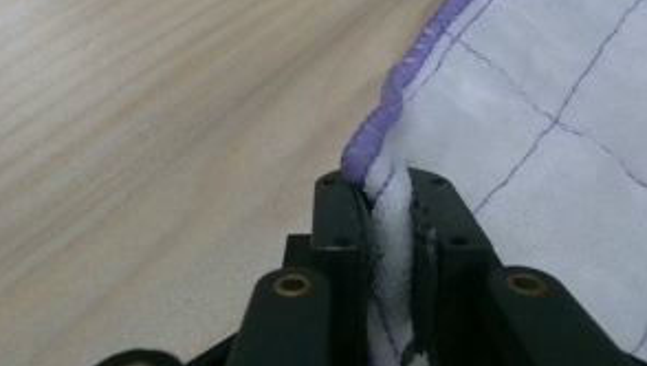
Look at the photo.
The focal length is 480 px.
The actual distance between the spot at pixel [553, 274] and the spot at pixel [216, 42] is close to 109 mm.
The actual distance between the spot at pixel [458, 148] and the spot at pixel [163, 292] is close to 76 mm.
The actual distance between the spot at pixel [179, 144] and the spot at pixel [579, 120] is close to 105 mm.
